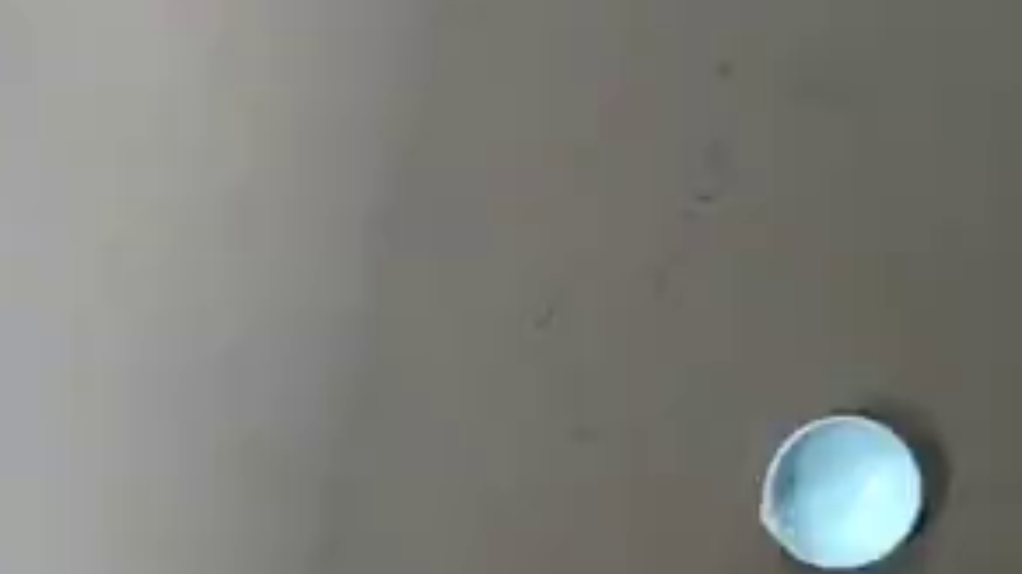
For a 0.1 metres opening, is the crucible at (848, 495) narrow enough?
yes

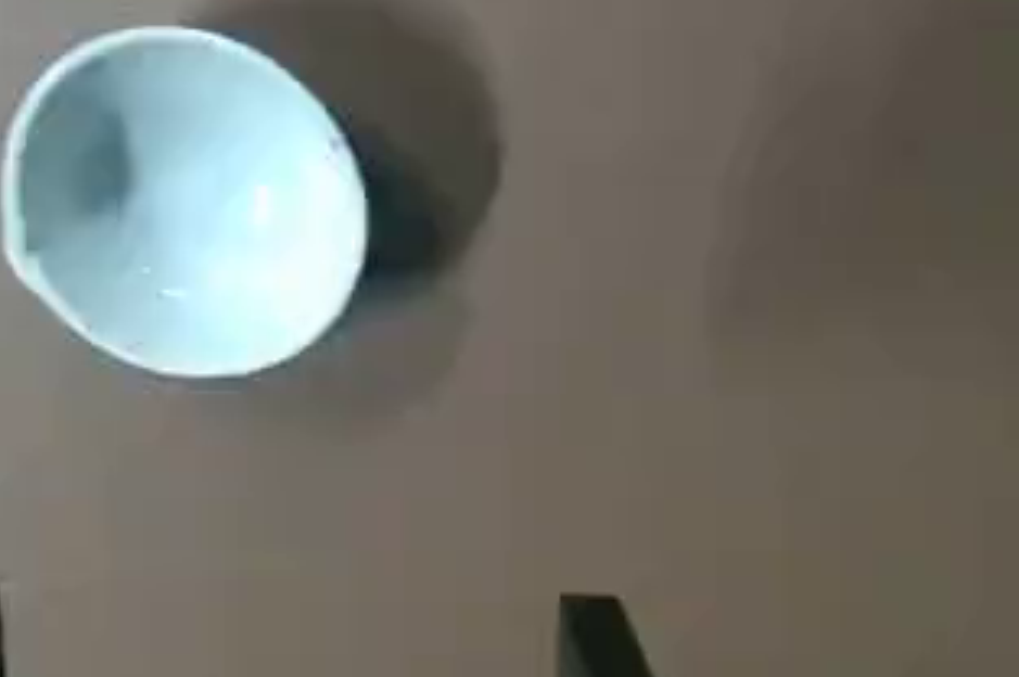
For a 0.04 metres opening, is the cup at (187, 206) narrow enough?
no

